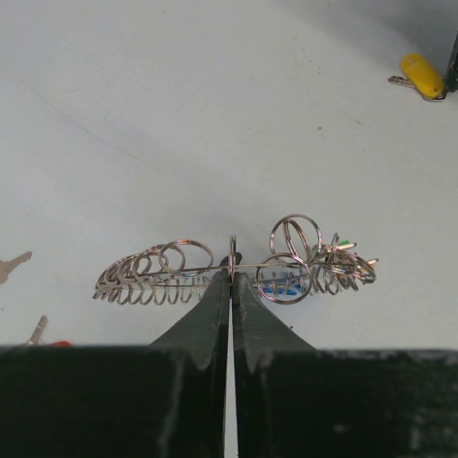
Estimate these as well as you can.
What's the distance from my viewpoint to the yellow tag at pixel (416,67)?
Estimated at 13.9 inches.
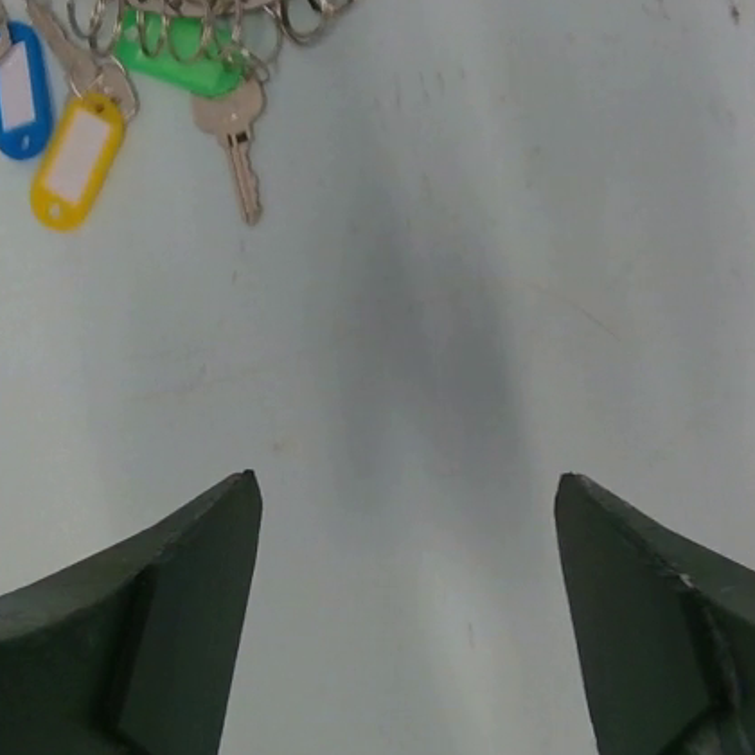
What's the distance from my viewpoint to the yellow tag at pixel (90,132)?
Estimated at 9.9 inches.
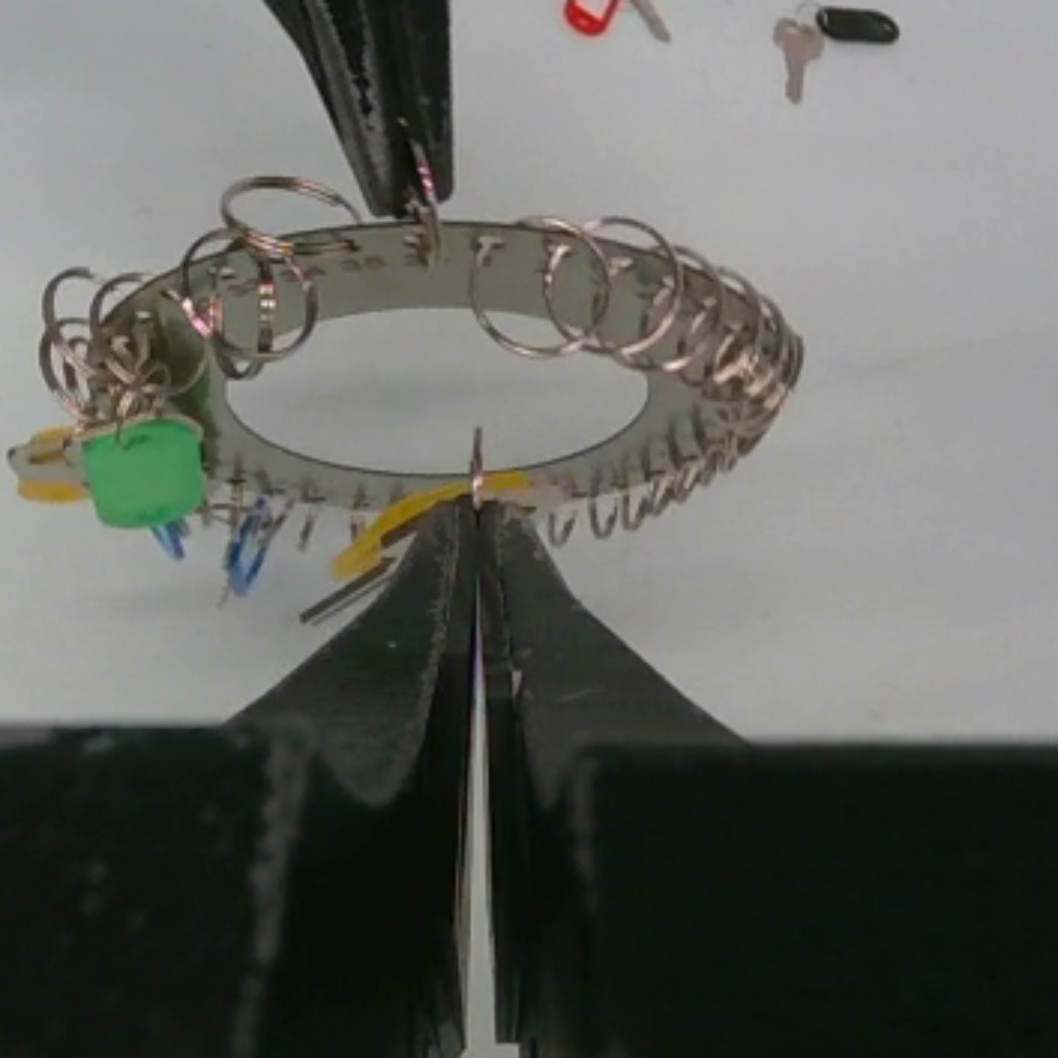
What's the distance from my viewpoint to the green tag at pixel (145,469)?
Estimated at 7.6 inches.
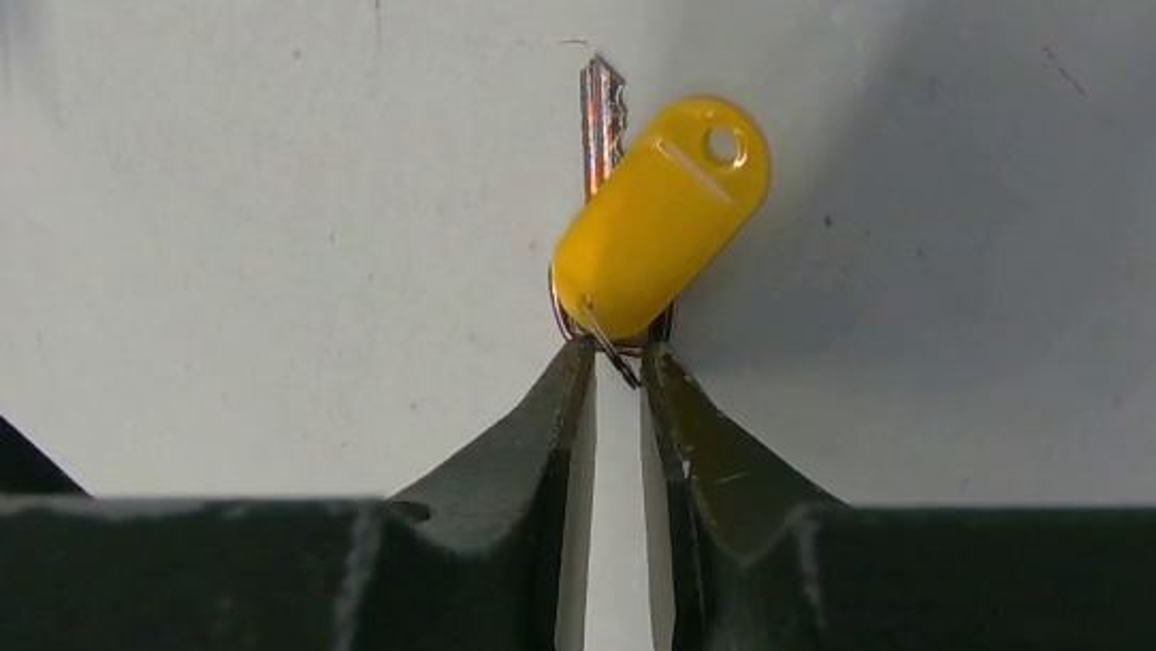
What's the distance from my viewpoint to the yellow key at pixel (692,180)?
Estimated at 5.3 inches.
